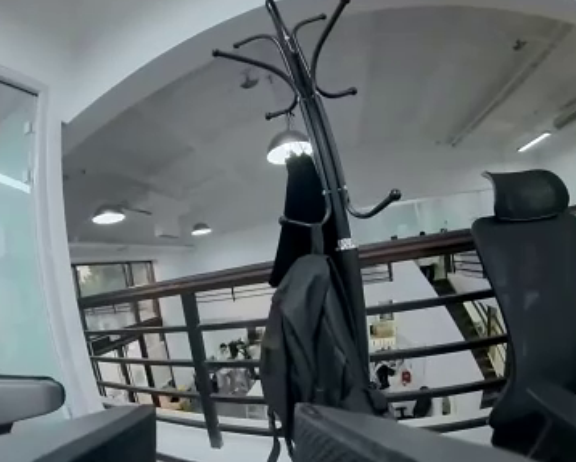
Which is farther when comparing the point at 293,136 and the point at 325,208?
the point at 293,136

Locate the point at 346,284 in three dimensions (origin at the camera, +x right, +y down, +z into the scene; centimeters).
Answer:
(12.3, 10.5, 50.5)

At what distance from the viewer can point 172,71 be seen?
1186mm

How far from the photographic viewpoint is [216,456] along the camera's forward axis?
793 mm

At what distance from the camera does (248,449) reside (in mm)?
843

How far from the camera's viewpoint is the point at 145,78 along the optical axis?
1.146 meters

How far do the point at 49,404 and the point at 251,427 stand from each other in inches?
43.15

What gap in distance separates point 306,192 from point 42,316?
138.8cm

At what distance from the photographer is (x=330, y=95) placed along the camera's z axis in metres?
0.618

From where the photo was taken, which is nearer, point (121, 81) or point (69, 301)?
point (69, 301)

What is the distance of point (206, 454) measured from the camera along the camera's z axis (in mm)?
798

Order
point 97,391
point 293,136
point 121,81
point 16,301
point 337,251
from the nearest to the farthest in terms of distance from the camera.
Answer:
point 337,251
point 16,301
point 97,391
point 121,81
point 293,136

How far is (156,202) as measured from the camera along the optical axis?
14.380 ft

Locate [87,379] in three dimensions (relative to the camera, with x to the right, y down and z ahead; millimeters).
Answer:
(-1051, 767, 843)

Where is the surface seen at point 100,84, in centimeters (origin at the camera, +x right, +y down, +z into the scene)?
(-99.3, -92.7, 109.4)

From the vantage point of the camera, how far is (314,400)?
38.3 centimetres

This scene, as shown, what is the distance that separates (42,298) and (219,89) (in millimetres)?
3027

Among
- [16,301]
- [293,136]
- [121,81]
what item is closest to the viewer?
[16,301]

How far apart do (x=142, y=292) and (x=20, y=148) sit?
3.796ft

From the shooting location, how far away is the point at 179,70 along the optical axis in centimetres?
119.3

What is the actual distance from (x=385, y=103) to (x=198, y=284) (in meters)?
4.437

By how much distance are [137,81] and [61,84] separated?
620mm
